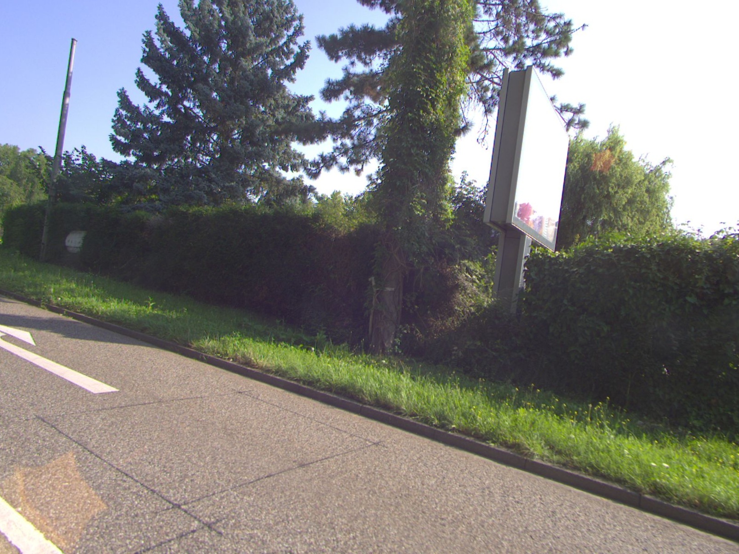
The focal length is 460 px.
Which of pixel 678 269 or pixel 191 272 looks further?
pixel 191 272

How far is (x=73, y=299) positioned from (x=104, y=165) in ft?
30.8

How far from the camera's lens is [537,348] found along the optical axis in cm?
731

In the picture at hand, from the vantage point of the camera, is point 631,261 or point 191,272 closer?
point 631,261

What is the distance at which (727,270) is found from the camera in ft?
19.3

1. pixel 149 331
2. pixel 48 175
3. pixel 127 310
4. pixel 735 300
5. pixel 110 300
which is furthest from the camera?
pixel 48 175

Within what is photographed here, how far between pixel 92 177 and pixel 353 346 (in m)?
18.1

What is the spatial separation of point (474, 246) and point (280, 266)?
4.90m

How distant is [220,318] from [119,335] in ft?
7.41

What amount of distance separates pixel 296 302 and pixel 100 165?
1182 centimetres

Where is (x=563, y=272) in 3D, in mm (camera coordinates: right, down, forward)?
(3128, -68, 7162)

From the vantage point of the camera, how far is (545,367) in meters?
7.10

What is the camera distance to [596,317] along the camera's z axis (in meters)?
6.67

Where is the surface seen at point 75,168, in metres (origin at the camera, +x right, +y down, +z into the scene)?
(-12.88, -4.59, 21.12)

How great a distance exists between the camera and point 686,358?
5.97 meters

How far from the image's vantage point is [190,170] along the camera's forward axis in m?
18.0

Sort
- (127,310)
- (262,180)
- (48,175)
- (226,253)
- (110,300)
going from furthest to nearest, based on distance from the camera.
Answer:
(48,175)
(262,180)
(226,253)
(110,300)
(127,310)

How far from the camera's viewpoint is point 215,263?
1290 centimetres

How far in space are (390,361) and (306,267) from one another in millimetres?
3812

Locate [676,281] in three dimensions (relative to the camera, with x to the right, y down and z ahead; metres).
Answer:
(4.33, 0.06, 6.15)

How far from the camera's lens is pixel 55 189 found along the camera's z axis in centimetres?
2058

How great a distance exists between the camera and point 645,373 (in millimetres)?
6248

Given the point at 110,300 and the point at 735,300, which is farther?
the point at 110,300
